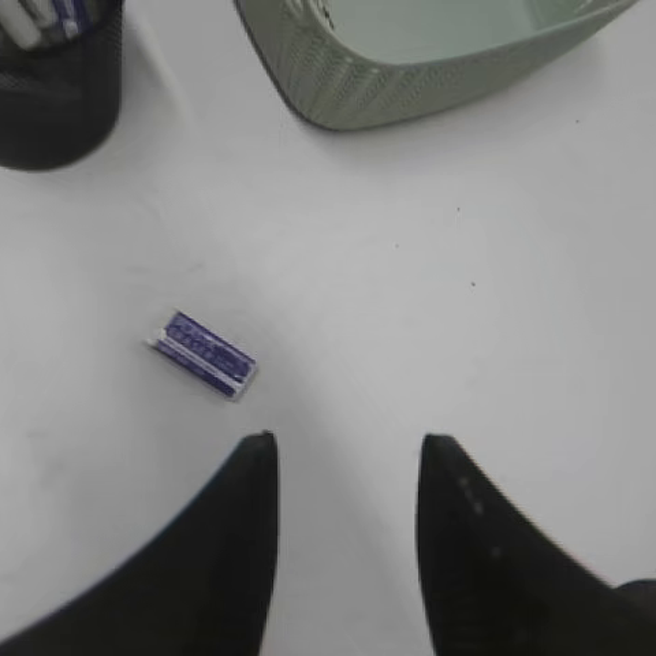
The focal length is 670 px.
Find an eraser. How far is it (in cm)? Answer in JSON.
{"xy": [204, 356], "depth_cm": 29.5}
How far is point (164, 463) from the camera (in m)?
0.293
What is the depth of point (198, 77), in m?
0.335
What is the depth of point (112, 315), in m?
0.298
